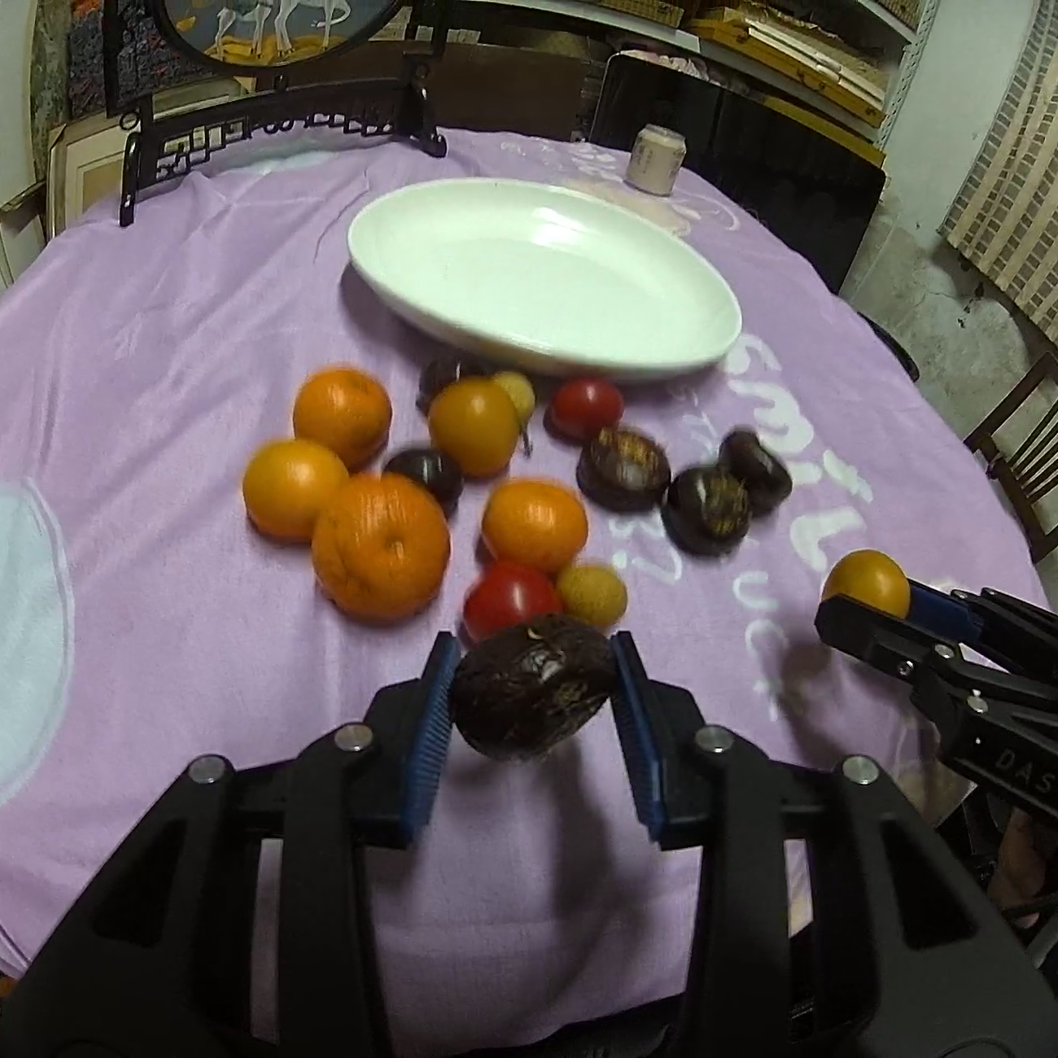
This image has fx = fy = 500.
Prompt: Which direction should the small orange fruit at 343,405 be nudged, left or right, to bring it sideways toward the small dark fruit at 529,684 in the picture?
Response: right

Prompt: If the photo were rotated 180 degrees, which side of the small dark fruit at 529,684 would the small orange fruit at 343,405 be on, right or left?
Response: right

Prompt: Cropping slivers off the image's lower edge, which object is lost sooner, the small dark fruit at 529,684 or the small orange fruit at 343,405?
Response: the small dark fruit

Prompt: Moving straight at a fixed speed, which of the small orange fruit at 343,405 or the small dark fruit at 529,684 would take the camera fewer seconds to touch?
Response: the small dark fruit

